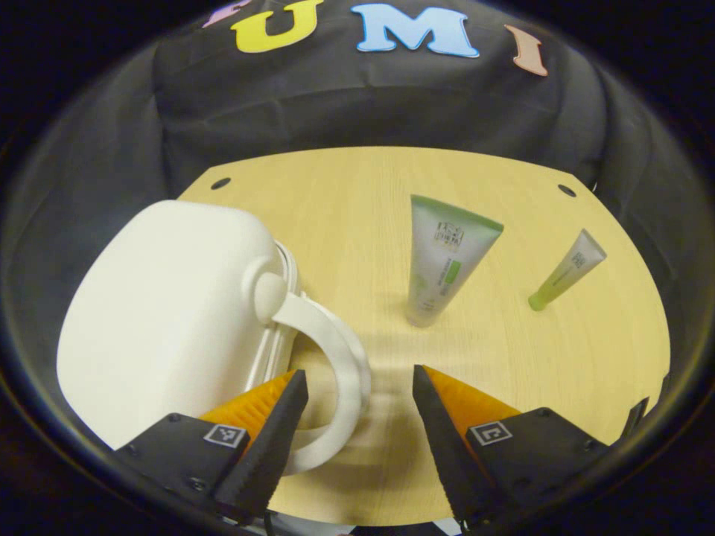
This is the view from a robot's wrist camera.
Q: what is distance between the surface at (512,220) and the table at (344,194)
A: 32.5 cm
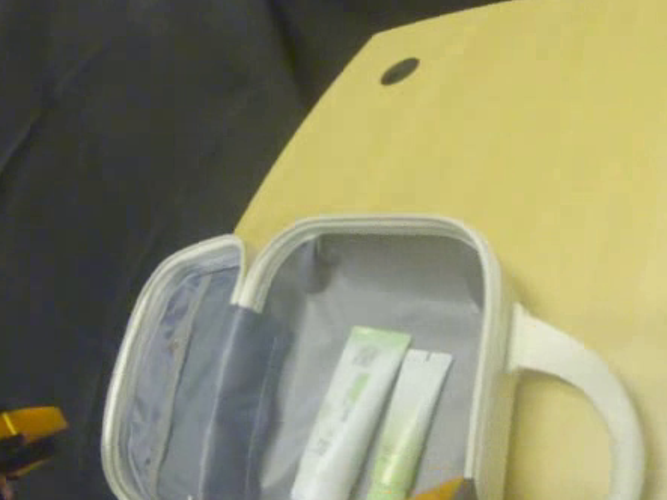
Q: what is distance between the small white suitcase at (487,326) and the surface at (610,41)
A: 36.5 cm
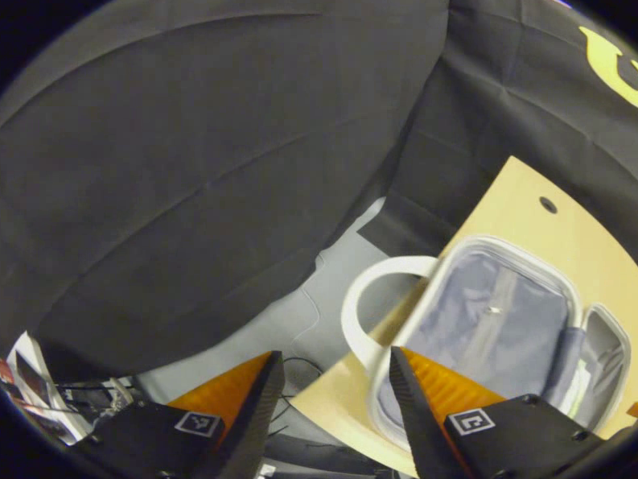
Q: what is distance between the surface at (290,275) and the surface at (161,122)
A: 87.2 cm
